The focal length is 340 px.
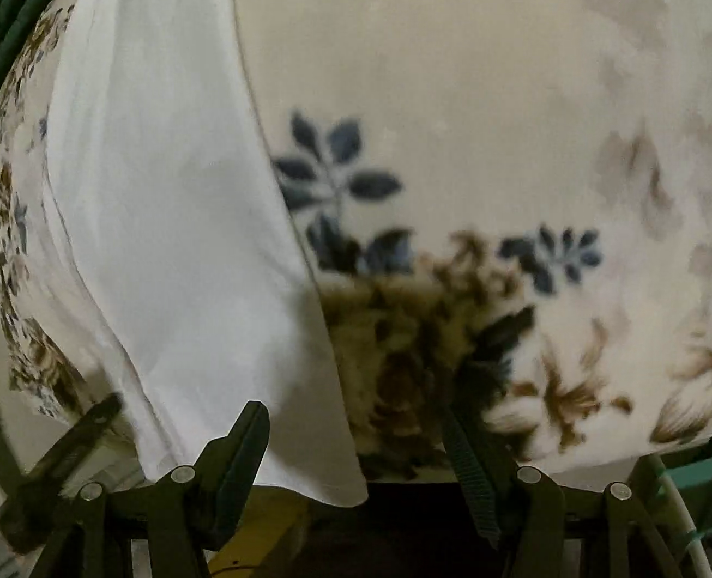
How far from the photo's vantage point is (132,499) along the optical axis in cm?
5.8

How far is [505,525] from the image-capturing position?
5.6cm

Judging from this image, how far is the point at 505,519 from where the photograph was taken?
0.058m

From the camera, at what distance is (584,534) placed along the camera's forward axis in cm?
5.2

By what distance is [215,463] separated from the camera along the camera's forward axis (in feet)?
0.248

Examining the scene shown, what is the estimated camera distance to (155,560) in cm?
3.7

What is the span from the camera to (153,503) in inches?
2.12
